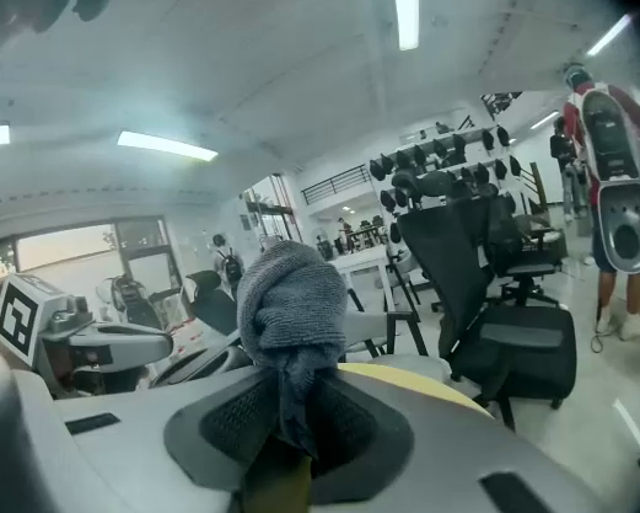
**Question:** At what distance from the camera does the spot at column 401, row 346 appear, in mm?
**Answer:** 1534 mm

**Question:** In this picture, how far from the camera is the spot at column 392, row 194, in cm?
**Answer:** 227.1 cm

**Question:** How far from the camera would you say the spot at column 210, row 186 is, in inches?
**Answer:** 130.3 in

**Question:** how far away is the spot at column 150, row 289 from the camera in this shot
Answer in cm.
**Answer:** 236.2 cm

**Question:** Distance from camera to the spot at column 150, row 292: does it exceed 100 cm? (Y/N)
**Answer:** Y

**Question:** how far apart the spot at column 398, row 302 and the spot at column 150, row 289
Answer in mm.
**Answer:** 3882 mm

